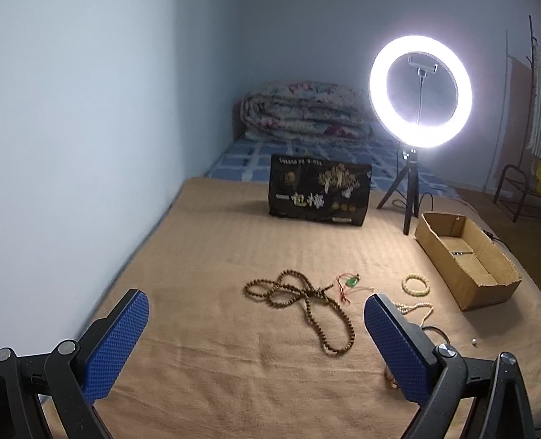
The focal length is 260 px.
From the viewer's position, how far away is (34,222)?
0.23 meters

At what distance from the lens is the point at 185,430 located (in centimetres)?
20.8

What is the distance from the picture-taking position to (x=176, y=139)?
0.65 m

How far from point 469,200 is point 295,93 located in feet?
5.24

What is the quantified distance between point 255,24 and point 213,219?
4.744 ft

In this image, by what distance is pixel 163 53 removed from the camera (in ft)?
1.61

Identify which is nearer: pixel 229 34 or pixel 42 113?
pixel 42 113

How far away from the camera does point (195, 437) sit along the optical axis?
0.20m

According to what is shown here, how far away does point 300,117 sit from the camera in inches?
49.46

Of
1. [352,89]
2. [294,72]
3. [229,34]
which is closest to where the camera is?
[229,34]

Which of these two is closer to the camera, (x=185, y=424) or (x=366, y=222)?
(x=185, y=424)

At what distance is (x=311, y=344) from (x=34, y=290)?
1.261 ft

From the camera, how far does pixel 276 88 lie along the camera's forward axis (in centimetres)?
119.9

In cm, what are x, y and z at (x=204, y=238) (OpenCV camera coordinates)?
(-13.7, 4.0, 53.0)

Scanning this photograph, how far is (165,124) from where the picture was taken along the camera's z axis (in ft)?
1.87

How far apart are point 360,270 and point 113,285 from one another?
1.523ft

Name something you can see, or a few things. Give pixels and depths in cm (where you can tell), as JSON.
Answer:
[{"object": "bed", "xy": [211, 396], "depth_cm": 25.3}, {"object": "ring light", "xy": [421, 91]}]

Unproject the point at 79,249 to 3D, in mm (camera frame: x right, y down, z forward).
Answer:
(-292, 47, 321)
